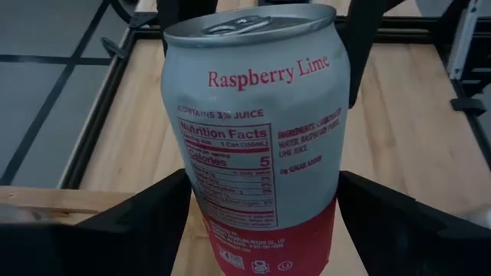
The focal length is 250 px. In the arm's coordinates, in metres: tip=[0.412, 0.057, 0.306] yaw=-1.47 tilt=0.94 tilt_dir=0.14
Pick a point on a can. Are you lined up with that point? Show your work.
Can: pixel (261, 131)
Going straight down, the gripper lands at: (270, 183)
Offset right in the image ≈ -0.004 m
Offset up in the image ≈ -0.008 m, after correcting for the viewing angle (in raw pixels, the point is above the landing spot)
Image right, in the arm's axes = (cos(yaw), sin(yaw)) = (cos(-1.47), sin(-1.47)) = (0.101, -0.995)
Image up, in the arm's axes = (-sin(yaw), cos(yaw)) = (0.995, 0.101)
Move = offset right × image right + offset up × image up = -0.004 × (0.101, -0.995) + (-0.008) × (0.995, 0.101) = (-0.008, 0.003) m
Goal = tip + move = (0.412, 0.057) + (-0.008, 0.003) = (0.404, 0.060) m
Length of the move = √((-0.008)² + 0.003²) = 0.009 m
Lined up (within 0.02 m)? 0.009 < 0.02, so yes
